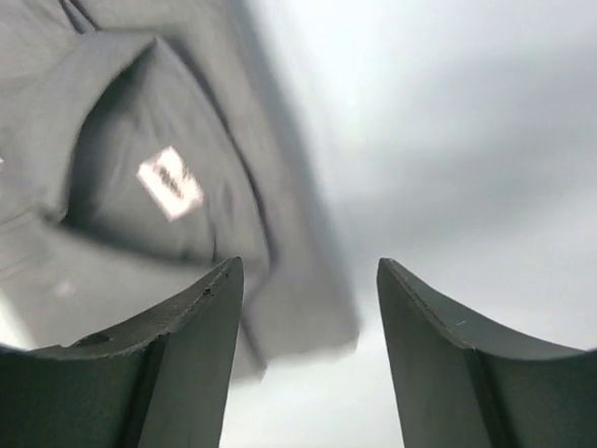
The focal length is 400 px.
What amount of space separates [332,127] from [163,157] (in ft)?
0.331

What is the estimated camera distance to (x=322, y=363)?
11.21 inches

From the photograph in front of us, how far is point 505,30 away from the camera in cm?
20.3

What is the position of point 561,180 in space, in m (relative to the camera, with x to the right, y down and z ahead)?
(0.152, -0.025, 0.220)

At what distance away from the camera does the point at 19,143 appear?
0.821ft

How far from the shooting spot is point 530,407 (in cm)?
5.1

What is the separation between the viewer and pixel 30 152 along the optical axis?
247 mm

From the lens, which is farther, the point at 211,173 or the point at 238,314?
the point at 211,173

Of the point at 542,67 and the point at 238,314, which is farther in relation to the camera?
the point at 542,67

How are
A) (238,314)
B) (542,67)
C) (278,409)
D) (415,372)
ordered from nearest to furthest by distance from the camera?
1. (415,372)
2. (238,314)
3. (542,67)
4. (278,409)

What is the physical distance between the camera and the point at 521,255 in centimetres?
23.8

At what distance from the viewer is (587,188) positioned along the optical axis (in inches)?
8.63

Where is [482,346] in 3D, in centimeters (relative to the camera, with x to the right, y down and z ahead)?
(3.2, 2.1, 6.7)

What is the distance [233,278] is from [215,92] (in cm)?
13.4

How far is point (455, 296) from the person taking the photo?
25.3 centimetres

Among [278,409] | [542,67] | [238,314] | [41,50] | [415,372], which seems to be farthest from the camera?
[278,409]

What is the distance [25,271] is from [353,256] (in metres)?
0.227

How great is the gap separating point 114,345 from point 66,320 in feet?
0.853

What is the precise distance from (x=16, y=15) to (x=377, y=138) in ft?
0.765

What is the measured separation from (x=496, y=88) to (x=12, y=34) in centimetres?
29.4

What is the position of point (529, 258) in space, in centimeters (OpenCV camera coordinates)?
(14.2, 2.1, 23.7)

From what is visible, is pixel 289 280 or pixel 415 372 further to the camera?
pixel 289 280

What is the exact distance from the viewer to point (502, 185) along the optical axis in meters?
0.227
